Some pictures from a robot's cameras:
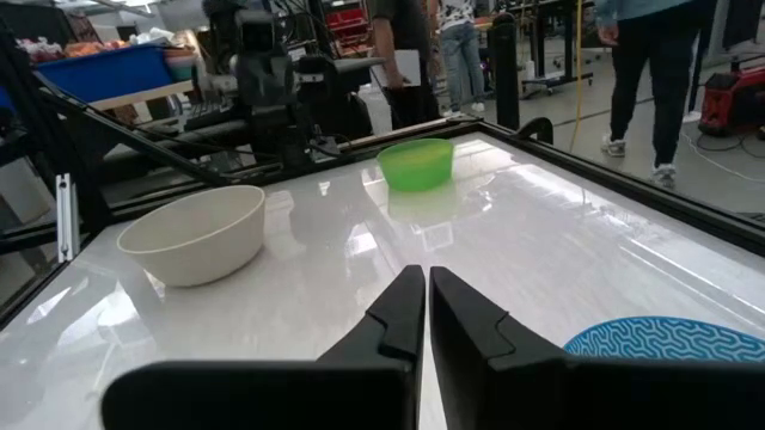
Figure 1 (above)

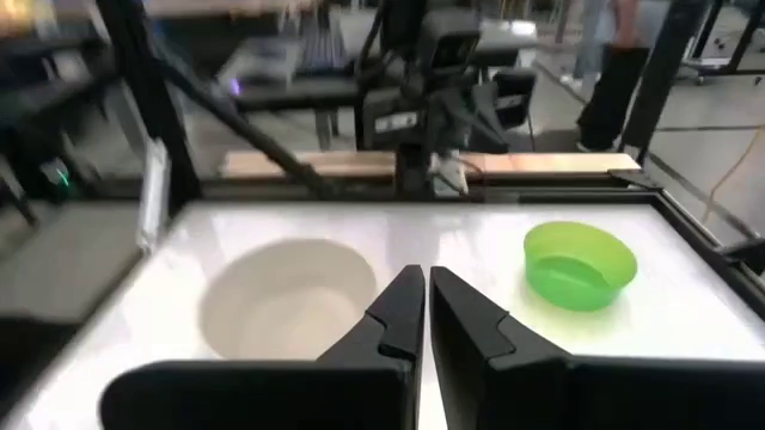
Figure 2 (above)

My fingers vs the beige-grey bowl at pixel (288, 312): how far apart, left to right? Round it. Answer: 11cm left.
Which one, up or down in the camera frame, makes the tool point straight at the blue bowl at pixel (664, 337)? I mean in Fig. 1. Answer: Down.
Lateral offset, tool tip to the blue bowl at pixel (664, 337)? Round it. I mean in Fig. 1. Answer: 13cm right.
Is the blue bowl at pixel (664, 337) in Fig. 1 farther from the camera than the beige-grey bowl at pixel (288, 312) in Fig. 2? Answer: No.
